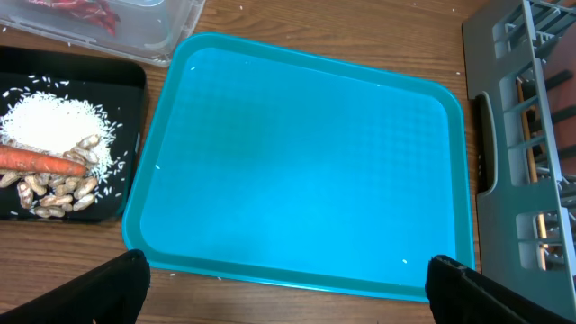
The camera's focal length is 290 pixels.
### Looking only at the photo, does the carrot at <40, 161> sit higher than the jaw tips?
yes

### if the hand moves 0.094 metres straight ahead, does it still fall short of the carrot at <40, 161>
yes

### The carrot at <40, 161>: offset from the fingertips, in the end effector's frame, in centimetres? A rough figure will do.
left 25 centimetres, down 6 centimetres, forward 19 centimetres

